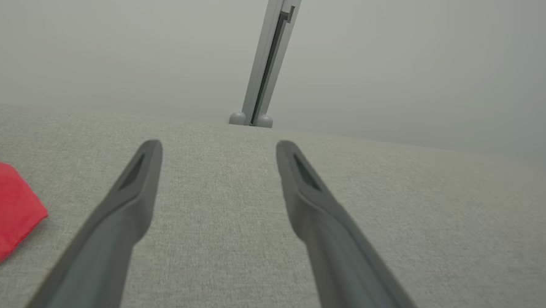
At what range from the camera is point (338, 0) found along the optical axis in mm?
623

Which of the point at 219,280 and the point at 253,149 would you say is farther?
the point at 253,149

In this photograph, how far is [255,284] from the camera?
0.221m

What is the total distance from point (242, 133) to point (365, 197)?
0.557ft

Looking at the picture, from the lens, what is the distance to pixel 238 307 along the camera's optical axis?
0.205 metres

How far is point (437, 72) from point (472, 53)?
0.086m

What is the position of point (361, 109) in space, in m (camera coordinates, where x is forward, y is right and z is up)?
(0.791, 0.221, 0.113)

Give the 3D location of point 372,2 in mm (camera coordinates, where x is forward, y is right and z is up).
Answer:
(638, 209, 319)

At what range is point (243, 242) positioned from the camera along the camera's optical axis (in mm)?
247

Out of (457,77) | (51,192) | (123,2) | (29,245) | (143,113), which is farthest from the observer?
(457,77)

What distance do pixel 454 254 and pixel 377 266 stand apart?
0.288 meters

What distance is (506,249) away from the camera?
33.3cm

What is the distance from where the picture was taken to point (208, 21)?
1.929 feet

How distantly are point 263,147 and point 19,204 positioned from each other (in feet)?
0.852

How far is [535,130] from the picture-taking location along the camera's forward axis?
0.941 m

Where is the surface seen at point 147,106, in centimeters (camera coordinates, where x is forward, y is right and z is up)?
(66.5, -29.3, 11.1)

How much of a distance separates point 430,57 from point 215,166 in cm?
64.8

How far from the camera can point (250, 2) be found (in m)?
0.586

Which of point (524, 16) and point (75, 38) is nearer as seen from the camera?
point (75, 38)

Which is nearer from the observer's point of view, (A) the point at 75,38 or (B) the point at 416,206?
(B) the point at 416,206

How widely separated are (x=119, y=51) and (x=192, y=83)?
0.168 metres

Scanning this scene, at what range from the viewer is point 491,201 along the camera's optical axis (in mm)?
414

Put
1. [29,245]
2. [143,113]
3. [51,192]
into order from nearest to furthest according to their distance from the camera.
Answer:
1. [29,245]
2. [51,192]
3. [143,113]
